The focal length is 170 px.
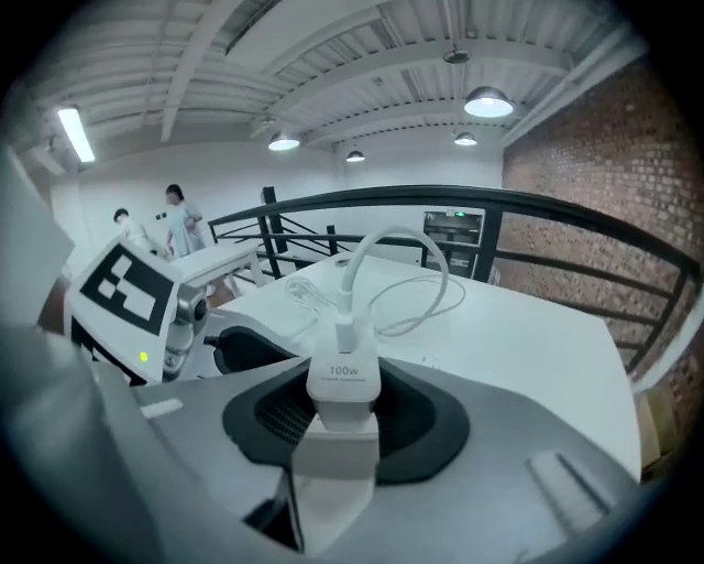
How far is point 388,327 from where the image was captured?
261mm

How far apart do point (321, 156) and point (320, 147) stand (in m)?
0.324

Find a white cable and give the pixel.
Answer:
(358, 259)

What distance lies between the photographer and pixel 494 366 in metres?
0.163

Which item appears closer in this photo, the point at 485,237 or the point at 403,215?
the point at 485,237

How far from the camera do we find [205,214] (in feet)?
8.164

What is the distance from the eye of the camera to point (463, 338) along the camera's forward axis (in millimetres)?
217

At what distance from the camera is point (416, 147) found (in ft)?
12.819

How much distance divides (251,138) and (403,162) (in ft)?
13.492

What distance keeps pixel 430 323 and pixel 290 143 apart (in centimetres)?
333.2

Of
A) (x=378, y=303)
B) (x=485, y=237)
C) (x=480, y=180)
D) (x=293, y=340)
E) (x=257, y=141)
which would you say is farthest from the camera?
(x=480, y=180)

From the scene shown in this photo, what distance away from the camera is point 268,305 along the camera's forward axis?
34.3cm

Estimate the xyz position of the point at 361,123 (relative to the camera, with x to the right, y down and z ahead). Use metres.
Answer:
(0.250, -3.602, 3.079)

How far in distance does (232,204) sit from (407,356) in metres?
4.065

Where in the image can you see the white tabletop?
[528, 332]

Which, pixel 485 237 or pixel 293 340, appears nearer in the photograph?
pixel 293 340

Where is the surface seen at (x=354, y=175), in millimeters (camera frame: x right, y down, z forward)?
(137, -3440, 5128)

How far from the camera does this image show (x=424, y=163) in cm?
401.7

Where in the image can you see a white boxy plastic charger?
(343, 380)

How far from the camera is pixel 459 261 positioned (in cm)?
472.0
